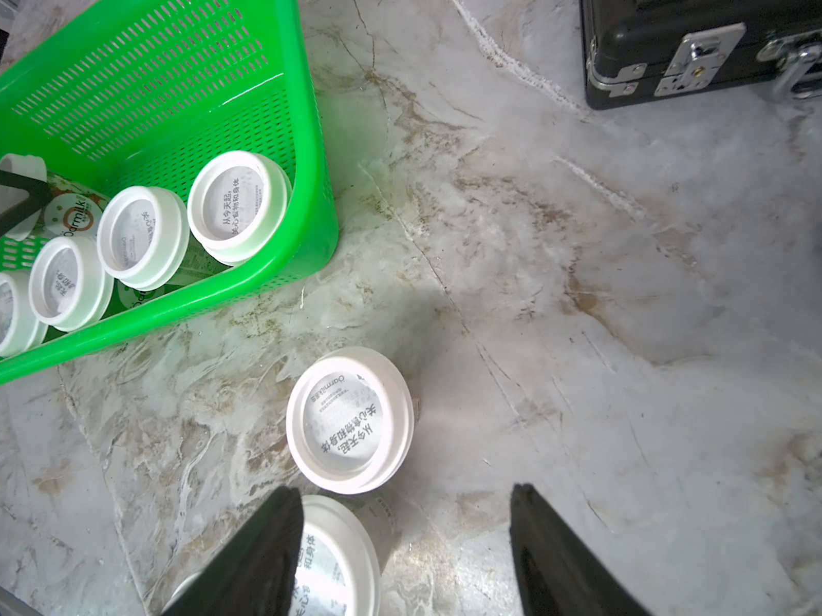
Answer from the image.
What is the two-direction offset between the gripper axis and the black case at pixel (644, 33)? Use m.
right by 0.126 m, up by 0.127 m
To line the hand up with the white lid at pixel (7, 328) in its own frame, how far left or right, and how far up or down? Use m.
left by 0.340 m, down by 0.059 m
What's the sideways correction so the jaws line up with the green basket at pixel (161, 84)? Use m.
left by 0.236 m
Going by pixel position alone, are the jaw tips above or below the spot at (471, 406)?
below
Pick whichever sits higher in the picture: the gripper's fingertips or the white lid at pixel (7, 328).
the white lid at pixel (7, 328)
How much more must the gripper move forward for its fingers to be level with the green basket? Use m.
~0.318 m
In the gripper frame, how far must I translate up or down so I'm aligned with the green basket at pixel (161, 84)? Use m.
up by 0.117 m
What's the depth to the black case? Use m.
~0.185 m
